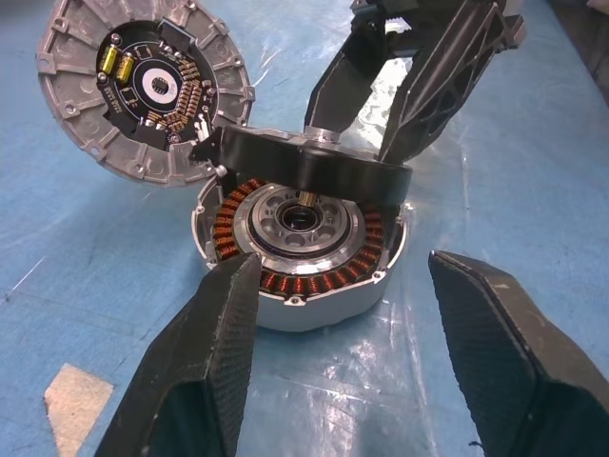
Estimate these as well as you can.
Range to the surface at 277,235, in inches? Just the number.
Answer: 5.9
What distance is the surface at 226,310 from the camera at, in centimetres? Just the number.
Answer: 7.3
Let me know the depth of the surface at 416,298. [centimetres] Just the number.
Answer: 17.2
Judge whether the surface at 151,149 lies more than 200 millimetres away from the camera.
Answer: Nope.
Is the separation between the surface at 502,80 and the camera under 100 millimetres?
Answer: Nope.
